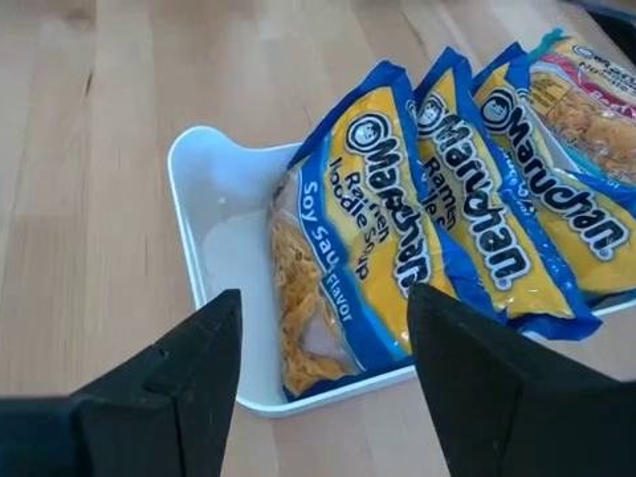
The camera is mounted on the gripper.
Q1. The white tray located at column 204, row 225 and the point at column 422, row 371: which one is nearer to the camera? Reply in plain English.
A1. Should be the point at column 422, row 371.

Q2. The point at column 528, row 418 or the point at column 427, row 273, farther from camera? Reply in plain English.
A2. Probably the point at column 427, row 273.

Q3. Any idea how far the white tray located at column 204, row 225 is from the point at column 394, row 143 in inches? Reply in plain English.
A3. My estimate is 5.0 inches.

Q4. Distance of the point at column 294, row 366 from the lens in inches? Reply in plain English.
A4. Roughly 8.0 inches.

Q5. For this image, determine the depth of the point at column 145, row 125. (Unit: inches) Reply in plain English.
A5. Maybe 12.0 inches.

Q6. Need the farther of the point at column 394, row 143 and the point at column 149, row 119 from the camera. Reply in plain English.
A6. The point at column 149, row 119 is the farther one.

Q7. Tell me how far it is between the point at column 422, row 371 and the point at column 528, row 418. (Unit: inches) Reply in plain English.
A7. That's roughly 1.4 inches.

